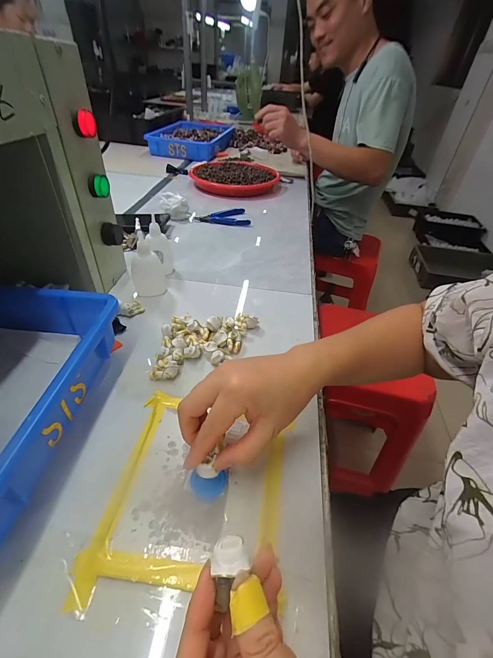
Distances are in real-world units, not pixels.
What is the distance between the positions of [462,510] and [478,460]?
3.4 centimetres

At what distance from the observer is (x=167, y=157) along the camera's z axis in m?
1.146

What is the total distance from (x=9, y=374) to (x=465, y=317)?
17.64 inches

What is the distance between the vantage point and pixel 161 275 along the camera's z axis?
0.488 meters

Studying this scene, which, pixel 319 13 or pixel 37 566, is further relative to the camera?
pixel 319 13

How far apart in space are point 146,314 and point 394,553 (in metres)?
0.393

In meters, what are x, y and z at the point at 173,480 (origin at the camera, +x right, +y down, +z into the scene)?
(-0.062, 0.128, 0.257)

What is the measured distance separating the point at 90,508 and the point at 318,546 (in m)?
0.181

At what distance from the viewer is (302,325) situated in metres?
0.430

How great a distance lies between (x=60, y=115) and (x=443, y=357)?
467 millimetres

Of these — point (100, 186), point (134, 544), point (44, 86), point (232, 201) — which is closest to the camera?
point (134, 544)

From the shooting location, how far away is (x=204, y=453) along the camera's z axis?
23.7 centimetres

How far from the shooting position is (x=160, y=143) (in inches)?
43.67

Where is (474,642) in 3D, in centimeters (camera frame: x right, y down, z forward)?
(11.8, 16.2, 15.8)

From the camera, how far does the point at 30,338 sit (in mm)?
345

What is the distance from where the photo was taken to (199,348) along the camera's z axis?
14.32 inches

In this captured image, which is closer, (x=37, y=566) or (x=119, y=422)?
(x=37, y=566)

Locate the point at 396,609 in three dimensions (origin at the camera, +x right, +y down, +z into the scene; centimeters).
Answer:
(12.1, 22.6, 24.6)

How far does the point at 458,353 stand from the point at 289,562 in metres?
0.230

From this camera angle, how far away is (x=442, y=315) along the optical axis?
0.948 feet

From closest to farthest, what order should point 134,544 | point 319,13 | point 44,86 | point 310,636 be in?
point 310,636
point 134,544
point 44,86
point 319,13

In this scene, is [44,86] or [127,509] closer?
[127,509]

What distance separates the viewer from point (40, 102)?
0.293 metres
